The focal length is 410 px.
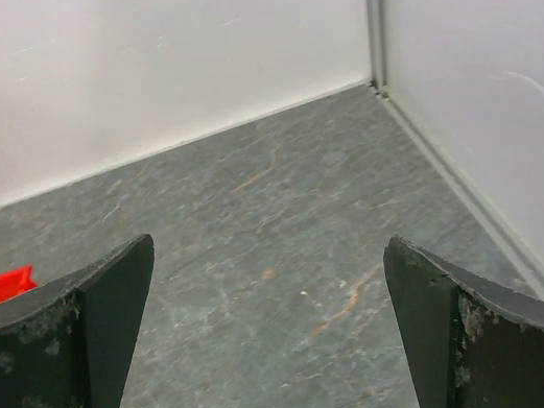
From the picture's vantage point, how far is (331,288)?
489 millimetres

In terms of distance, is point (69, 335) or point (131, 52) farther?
point (131, 52)

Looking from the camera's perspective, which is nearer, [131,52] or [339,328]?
[339,328]

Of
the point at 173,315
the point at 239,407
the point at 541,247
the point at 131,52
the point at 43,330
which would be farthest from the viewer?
the point at 131,52

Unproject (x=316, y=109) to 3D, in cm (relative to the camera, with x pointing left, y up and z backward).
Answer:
(-8.1, 17.1, -73.3)

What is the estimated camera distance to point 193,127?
769 mm

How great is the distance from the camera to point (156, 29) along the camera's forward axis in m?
0.64

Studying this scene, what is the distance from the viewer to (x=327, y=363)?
43.1 cm

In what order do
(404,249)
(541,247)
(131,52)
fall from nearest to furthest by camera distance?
1. (404,249)
2. (541,247)
3. (131,52)

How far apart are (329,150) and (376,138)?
0.251ft

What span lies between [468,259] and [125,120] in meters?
0.59

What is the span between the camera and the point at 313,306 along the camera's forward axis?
479 millimetres

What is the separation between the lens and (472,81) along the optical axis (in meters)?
0.49

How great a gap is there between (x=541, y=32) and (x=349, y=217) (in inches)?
11.51

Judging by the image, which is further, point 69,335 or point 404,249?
point 404,249

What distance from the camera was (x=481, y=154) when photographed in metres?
0.51

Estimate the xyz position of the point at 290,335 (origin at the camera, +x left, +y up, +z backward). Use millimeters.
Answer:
(-21, -148, -462)

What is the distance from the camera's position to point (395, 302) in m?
0.14

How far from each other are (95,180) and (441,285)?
743 millimetres

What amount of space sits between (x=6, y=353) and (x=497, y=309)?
0.296 ft

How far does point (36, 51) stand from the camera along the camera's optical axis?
0.62m

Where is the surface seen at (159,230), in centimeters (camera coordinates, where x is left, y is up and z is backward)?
(17.1, -3.9, -62.2)

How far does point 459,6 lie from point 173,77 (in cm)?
45.3
